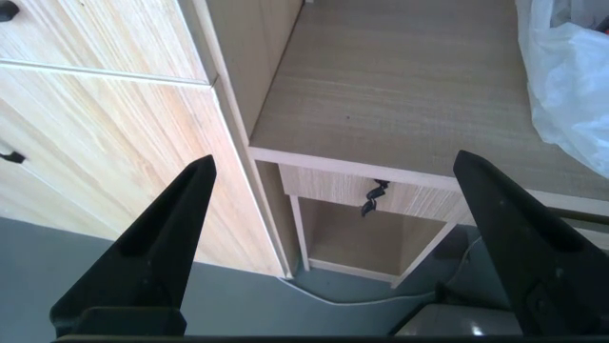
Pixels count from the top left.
For this image, is the camera closer to the spot at pixel (x=446, y=185) or not, when compared with the spot at pixel (x=126, y=166)? Write 1 for yes and 0 for no. -> 1
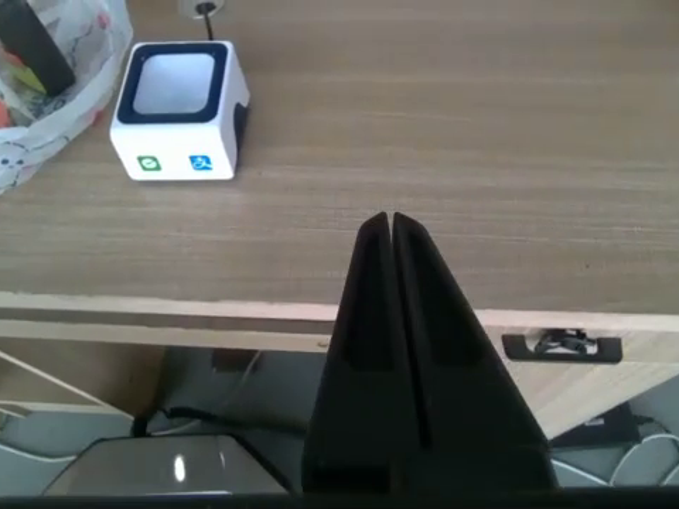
For this image, is the camera closer to the spot at pixel (x=487, y=67) or not, when compared with the spot at pixel (x=115, y=427)? Write 1 for yes and 0 for no. -> 1
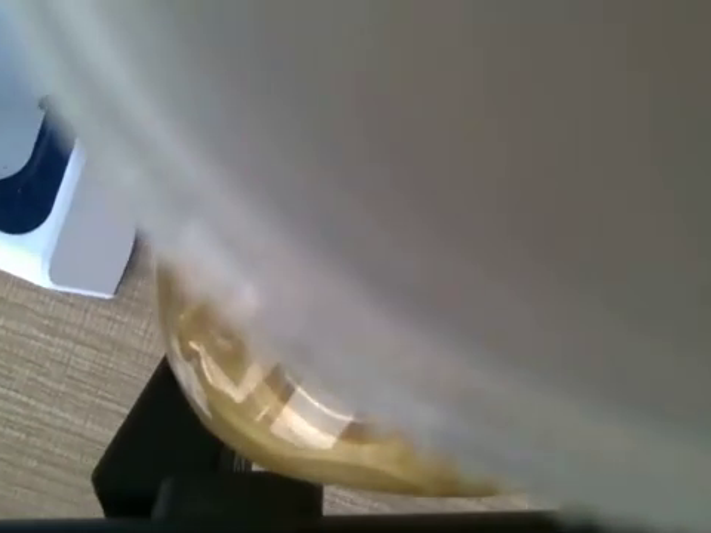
For this image, is the camera closer to the spot at pixel (x=82, y=404) or not, when compared with the spot at pixel (x=95, y=279)? Write 1 for yes and 0 for no. -> 0
